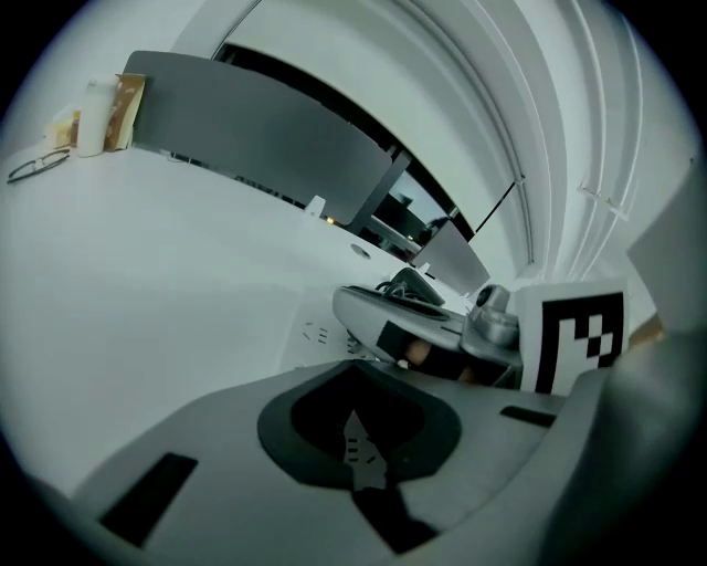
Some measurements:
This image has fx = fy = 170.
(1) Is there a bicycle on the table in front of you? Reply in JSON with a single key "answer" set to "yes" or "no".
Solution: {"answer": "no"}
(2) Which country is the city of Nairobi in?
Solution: Nairobi is in Kenya.
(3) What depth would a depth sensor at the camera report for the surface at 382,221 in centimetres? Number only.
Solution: 145.8
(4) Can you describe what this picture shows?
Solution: A fisheye view from a gripper shows a long white table with a pair of glasses and a white cylindrical container at the far left, grey partitions along the back, and a black-and-white square marker on the right.
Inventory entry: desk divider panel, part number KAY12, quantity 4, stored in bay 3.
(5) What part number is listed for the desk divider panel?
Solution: KAY12
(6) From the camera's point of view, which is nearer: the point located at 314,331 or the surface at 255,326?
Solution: surface at 255,326
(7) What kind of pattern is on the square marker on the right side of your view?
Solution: A black-and-white blocky pattern
